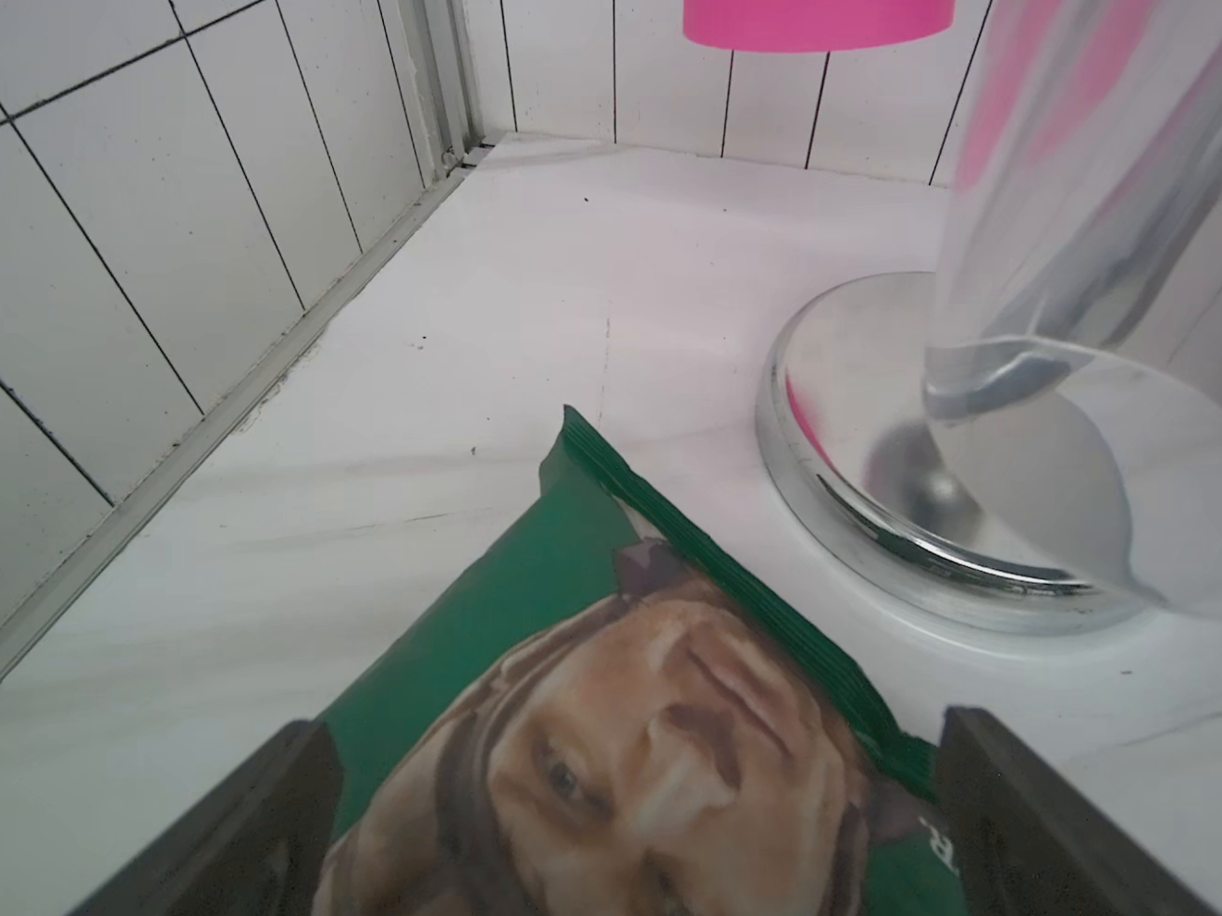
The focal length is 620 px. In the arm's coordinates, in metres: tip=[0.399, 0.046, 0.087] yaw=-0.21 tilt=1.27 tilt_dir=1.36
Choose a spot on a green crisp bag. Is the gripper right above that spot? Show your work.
Green crisp bag: at (626, 761)
Spot straight below the gripper: (606, 784)
Offset right in the image: about 0.004 m
Offset up in the image: about 0.004 m
Image right, in the arm's axes = (cos(yaw), sin(yaw)) = (cos(-0.21), sin(-0.21)) = (0.978, -0.208)
Image up, in the arm's axes = (-sin(yaw), cos(yaw)) = (0.208, 0.978)
Move = offset right * image right + offset up * image up = 0.004 * (0.978, -0.208) + 0.004 * (0.208, 0.978) = (0.005, 0.003) m
Goal = tip + move = (0.399, 0.046) + (0.005, 0.003) = (0.404, 0.049) m
Length of the move = sqrt(0.005^2 + 0.003^2) = 0.006 m
Lined up (within 0.02 m)? 0.006 < 0.02, so yes
